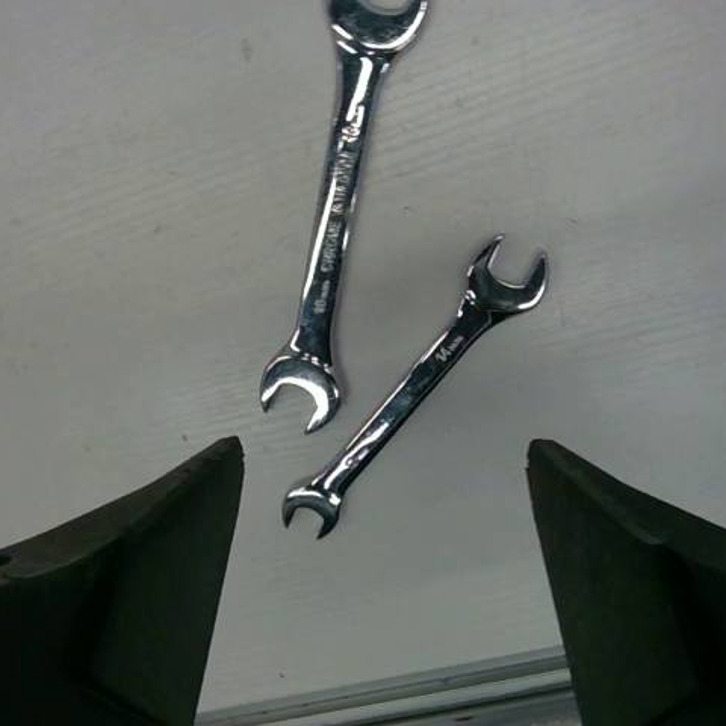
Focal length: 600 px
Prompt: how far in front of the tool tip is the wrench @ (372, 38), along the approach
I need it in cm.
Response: 13.5

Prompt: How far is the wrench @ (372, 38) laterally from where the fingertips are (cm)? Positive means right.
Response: -0.3

